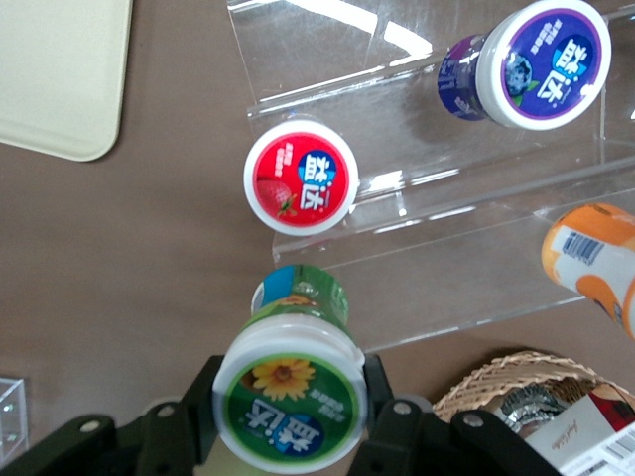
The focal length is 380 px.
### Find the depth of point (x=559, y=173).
~353 mm

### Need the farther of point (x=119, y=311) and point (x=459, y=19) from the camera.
point (x=119, y=311)

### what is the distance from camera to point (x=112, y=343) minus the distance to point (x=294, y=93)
~65 mm

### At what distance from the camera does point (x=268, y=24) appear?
~310 mm

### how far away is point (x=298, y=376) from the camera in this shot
~128 mm

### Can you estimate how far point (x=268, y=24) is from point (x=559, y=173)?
~291 mm

